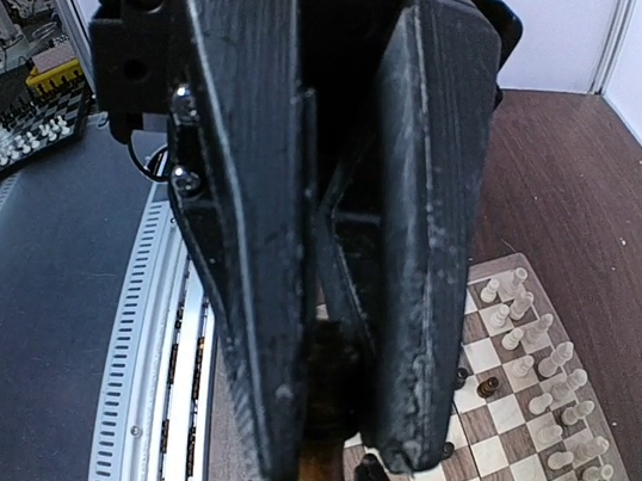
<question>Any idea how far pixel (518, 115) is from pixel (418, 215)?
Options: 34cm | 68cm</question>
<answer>68cm</answer>
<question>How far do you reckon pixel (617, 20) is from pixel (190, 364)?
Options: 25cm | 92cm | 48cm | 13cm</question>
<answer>92cm</answer>
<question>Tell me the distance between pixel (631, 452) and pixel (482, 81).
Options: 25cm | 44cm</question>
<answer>44cm</answer>
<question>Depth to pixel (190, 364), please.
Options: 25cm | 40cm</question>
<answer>40cm</answer>
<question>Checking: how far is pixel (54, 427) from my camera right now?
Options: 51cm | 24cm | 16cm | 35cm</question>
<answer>35cm</answer>
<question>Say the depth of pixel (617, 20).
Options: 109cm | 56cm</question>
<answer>56cm</answer>
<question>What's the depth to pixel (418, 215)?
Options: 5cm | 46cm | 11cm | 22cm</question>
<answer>5cm</answer>
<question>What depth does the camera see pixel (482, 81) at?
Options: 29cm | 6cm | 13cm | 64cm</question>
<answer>6cm</answer>
